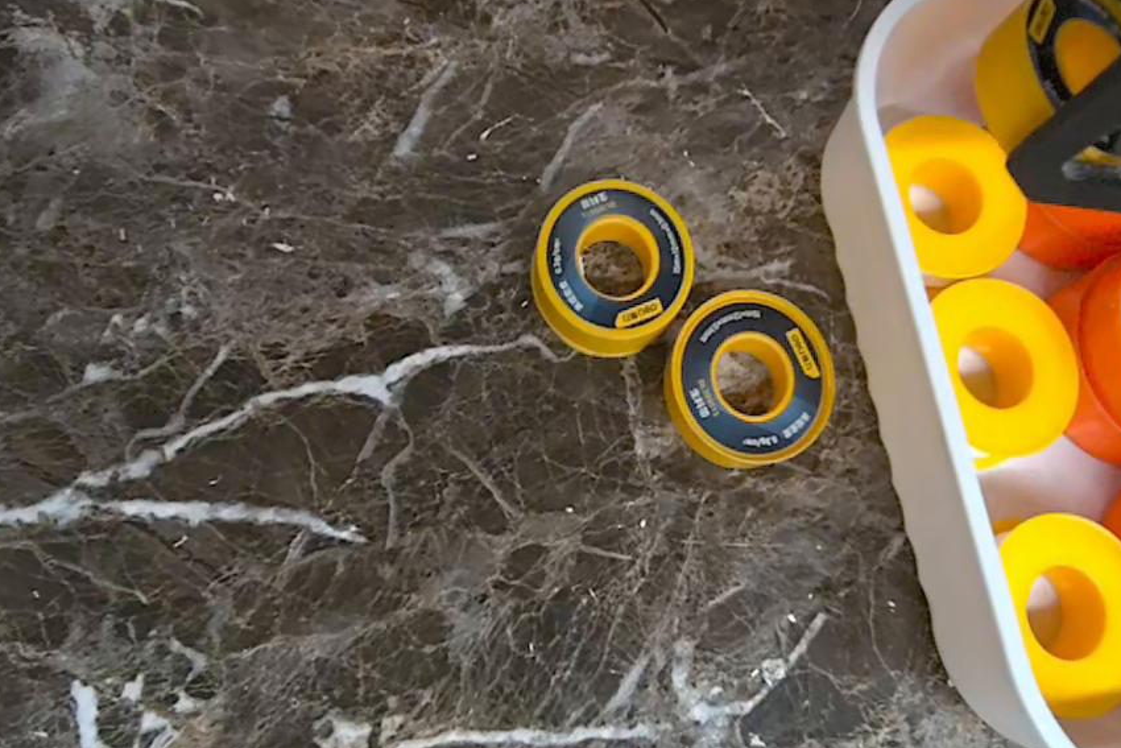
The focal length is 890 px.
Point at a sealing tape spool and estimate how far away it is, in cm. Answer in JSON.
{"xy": [751, 327], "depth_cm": 30.3}
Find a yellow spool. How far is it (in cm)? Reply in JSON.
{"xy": [1059, 548], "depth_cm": 28.6}
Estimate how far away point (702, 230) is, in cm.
32.8
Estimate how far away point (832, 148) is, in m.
0.312
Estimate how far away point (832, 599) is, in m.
0.301
